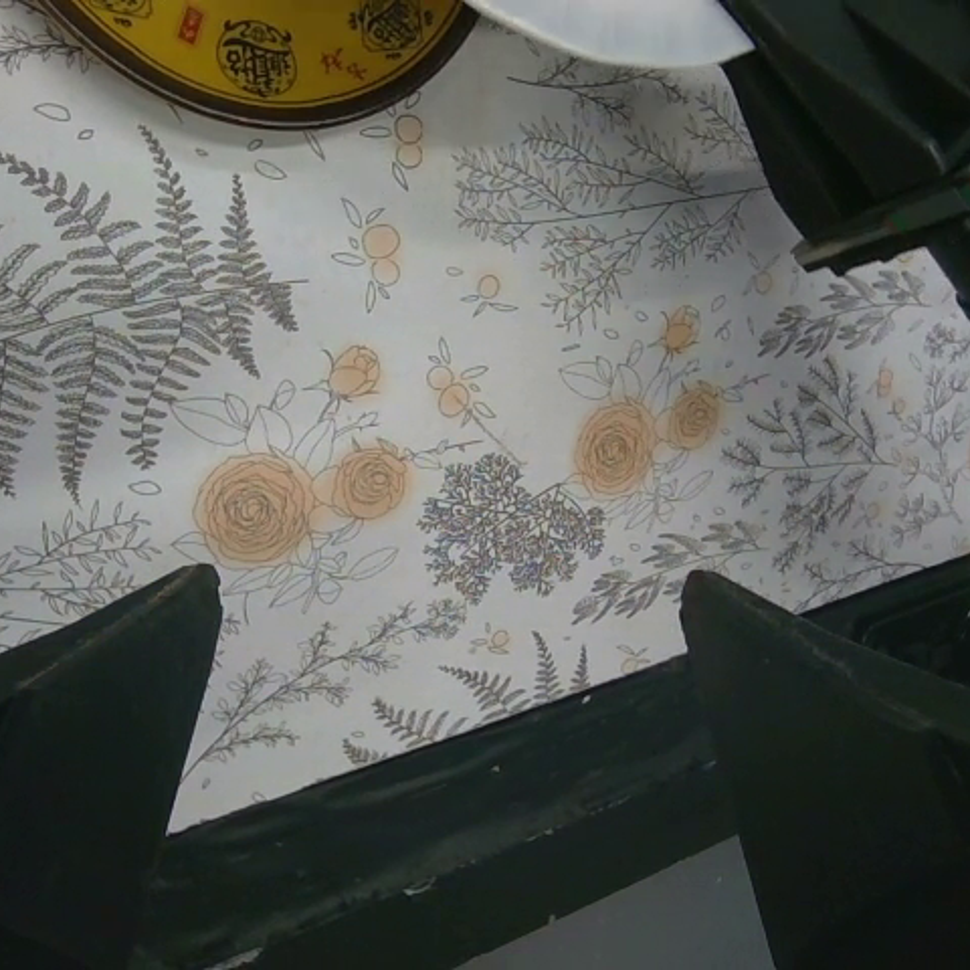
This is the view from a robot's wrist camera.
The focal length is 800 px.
The separation between the fingertips and the white plate near <609, 31> measures 5.9 inches.
